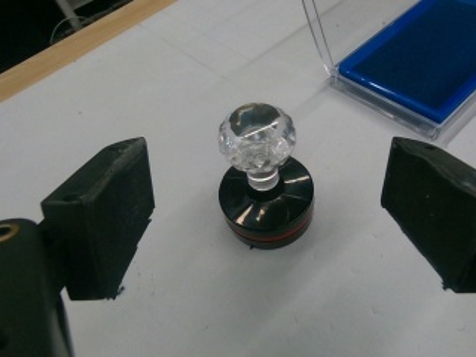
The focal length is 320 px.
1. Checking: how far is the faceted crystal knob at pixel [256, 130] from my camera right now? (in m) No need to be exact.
0.14
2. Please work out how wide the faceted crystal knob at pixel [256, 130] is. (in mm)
32
